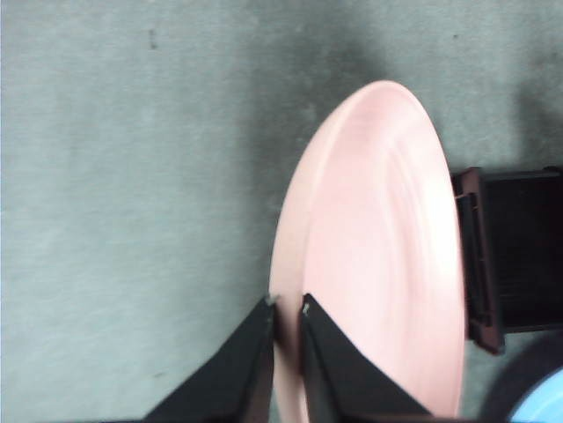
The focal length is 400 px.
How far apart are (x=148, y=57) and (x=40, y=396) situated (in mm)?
263

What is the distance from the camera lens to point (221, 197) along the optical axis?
11.86 inches

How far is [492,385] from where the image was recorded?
29.1cm

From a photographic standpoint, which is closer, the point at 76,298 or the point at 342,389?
the point at 342,389

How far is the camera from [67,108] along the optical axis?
0.306 metres

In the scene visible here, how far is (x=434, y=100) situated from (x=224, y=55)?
0.165 metres

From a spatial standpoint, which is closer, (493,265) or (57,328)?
(493,265)

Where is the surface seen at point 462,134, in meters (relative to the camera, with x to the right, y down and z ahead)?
(0.133, -0.059, 0.306)

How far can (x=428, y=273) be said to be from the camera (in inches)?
9.41

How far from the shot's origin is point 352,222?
17.3cm

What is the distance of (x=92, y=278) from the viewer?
0.972ft

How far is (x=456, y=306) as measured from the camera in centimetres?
24.1

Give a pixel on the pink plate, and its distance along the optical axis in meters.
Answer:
(377, 264), 0.198 meters

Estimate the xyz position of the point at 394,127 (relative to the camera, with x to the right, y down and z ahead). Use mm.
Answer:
(56, -44, 209)

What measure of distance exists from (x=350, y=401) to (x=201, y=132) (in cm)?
26.4

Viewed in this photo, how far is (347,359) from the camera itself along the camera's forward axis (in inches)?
3.34

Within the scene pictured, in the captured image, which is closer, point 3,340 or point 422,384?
point 422,384

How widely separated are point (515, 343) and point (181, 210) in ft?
0.867
